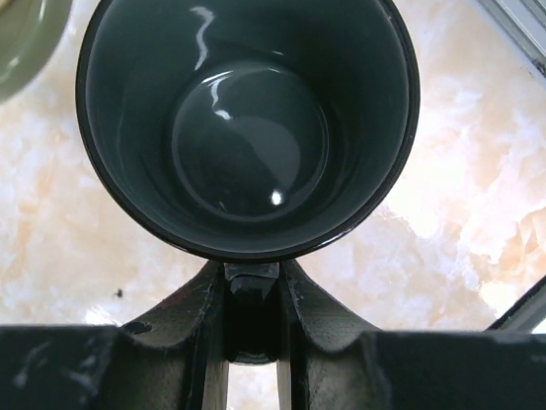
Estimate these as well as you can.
Next: depth of pixel (27, 46) minus depth of pixel (275, 65). Use cm. Answer in JSON. Answer: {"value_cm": 5.6}
What is the depth value of pixel (491, 33), in cm? Answer in JSON. Answer: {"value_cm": 21.6}
Tell me if pixel (26, 279) is beyond 10 centimeters from the camera. Answer in JSON. Answer: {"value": true}
How far away from the viewer does pixel (484, 293) sit, in cm? Answer in JSON. Answer: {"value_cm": 24.3}
Where along the depth axis is pixel (531, 238), counting from the camera, in cm? Answer in JSON. Answer: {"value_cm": 23.8}
